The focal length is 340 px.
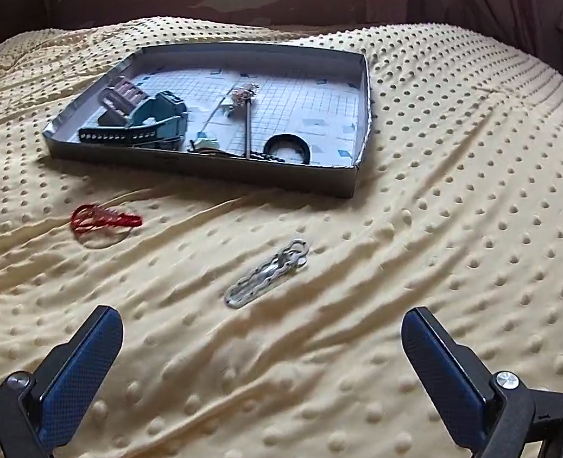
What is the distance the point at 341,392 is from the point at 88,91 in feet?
1.45

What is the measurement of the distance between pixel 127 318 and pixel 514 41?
1.18m

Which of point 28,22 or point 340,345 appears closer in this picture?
point 340,345

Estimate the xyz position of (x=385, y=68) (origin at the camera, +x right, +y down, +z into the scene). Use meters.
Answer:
(0.144, -0.214, 0.399)

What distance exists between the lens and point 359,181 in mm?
277

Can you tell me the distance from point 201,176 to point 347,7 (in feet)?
3.28

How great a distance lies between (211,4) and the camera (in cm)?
102.0

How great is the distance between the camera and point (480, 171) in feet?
0.81

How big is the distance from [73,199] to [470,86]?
464 millimetres

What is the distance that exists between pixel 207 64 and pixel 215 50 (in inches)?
1.00

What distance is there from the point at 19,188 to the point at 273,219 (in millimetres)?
257

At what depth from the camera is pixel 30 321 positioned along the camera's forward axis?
0.17 m

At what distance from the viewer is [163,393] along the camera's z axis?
0.14m

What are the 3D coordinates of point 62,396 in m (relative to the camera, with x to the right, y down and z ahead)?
(-0.055, 0.044, 0.064)

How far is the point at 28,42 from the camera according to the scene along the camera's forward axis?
25.96 inches

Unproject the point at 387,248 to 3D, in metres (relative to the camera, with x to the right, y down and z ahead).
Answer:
(0.068, 0.013, 0.209)

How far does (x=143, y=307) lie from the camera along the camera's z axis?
17.4 cm

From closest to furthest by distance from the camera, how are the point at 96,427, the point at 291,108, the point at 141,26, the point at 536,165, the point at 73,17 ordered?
the point at 96,427, the point at 536,165, the point at 291,108, the point at 141,26, the point at 73,17

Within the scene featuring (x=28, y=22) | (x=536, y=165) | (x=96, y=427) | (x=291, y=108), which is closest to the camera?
(x=96, y=427)

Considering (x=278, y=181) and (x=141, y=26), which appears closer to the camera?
(x=278, y=181)

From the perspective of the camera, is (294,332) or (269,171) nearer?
(294,332)

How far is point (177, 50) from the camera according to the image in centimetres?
43.7

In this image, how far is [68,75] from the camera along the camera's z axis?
463mm
